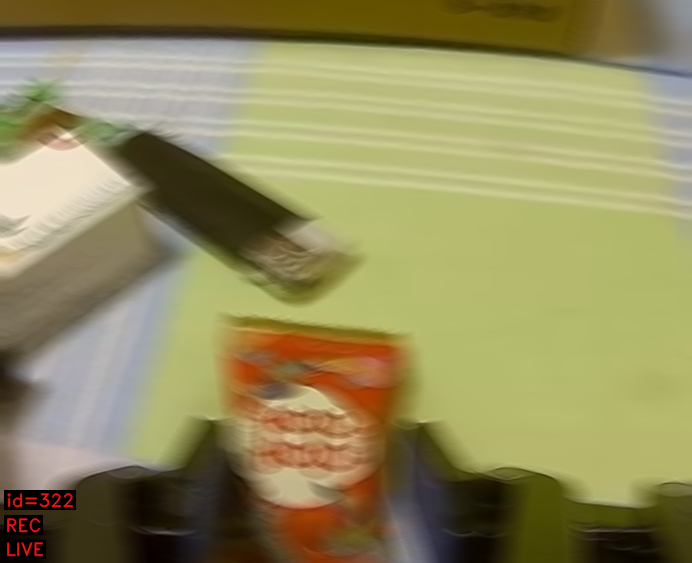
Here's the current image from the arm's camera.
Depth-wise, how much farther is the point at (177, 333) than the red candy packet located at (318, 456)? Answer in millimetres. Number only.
56

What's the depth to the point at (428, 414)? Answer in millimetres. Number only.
181

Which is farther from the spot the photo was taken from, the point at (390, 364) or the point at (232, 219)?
point at (232, 219)

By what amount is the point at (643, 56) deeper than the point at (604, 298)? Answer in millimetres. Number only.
71

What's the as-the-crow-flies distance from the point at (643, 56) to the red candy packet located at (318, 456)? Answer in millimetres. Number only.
217

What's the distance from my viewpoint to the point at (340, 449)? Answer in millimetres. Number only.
139

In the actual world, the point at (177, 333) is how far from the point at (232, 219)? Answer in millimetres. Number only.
35

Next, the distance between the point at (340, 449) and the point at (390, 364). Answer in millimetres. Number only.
21

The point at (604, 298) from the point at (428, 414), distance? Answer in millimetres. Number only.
62

